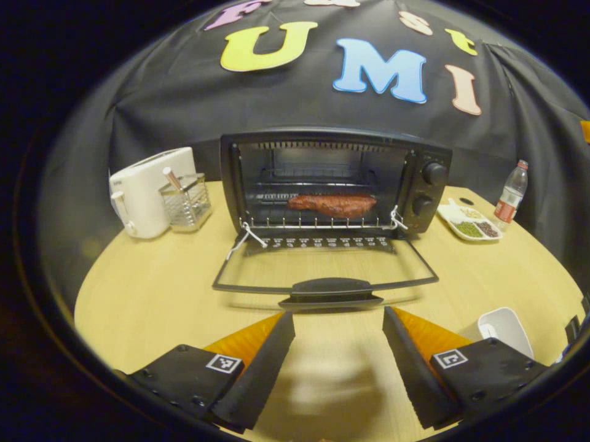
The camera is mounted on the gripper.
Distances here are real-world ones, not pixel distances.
how far apart the spot at (391, 353) and the spot at (300, 363)
No need to be exact.
10 centimeters
Which one is deeper in the image, the spot at (391, 353) or the spot at (318, 256)?
the spot at (318, 256)
I want to know how far the spot at (243, 204) is from the camera. No need to be exact.
33 centimeters
Depth-wise, which is further back, the spot at (431, 150) or the spot at (461, 141)?
the spot at (461, 141)
Checking: how far is the spot at (300, 363) from my camera right now? No need to be exact.
16 centimeters
Where along the depth axis is the spot at (428, 115), counting from the camera? No need to be exact.
50 centimeters
If I drew a straight line from the spot at (461, 141) to the spot at (243, 204), how long would it be? No need to be exact.
84 centimeters
Straight-line distance, the spot at (318, 256) to the spot at (431, 150)? No need to be exact.
27 centimeters
